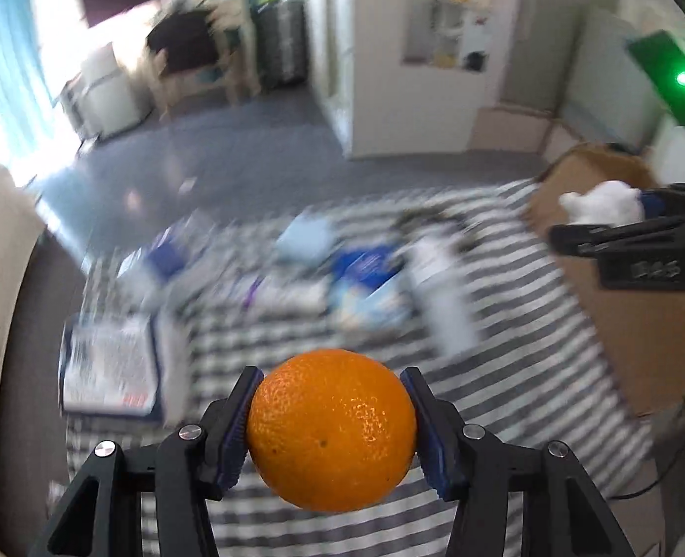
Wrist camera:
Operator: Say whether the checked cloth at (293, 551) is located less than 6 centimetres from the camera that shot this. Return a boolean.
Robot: false
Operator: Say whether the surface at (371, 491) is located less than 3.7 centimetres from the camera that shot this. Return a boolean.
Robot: false
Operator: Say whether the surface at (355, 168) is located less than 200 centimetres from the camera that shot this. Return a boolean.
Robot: true
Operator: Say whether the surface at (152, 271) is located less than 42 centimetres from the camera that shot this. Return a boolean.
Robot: true
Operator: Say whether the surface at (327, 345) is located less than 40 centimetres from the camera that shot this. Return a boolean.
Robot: true
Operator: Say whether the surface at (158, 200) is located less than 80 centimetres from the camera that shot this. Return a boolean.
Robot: false
